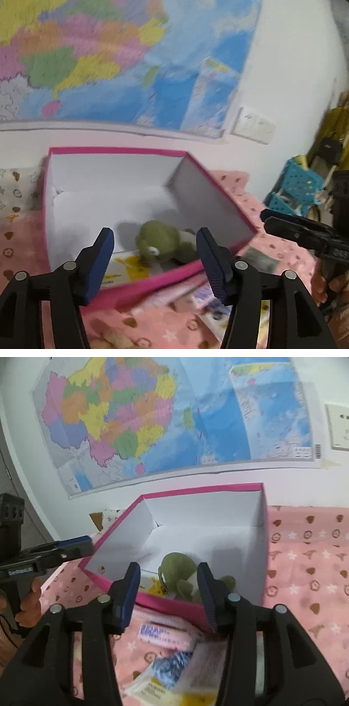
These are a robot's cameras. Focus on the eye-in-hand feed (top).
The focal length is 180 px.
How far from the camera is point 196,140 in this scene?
447 millimetres

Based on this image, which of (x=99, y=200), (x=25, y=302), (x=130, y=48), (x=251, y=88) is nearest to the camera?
(x=25, y=302)

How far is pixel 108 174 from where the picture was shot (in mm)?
336

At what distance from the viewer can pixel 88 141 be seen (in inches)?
12.15

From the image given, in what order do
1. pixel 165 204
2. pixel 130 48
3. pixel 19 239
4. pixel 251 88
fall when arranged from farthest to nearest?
pixel 251 88, pixel 165 204, pixel 130 48, pixel 19 239

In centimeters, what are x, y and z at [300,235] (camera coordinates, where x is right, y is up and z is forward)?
(13.5, -6.0, 14.3)

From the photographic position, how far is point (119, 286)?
122 mm

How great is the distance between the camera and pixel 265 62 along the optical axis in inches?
15.76

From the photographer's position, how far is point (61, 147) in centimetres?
25.2

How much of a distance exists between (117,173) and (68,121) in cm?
14.3

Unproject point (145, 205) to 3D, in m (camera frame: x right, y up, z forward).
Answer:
(-0.061, -0.066, 0.366)

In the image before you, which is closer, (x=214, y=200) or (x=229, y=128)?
(x=214, y=200)

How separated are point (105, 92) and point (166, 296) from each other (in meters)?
0.319

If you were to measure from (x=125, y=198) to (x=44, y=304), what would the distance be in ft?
0.858

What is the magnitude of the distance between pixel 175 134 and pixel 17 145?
337mm

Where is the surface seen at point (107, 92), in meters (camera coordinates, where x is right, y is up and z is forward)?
(-0.114, 0.147, 0.274)

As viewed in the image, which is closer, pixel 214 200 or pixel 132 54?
pixel 132 54

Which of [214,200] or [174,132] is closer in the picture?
[214,200]

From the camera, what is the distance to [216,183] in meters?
0.339

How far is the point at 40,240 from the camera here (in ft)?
0.692

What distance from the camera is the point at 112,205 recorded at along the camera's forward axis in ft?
1.082

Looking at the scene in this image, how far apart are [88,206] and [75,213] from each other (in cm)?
3.0

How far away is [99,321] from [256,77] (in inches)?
24.70
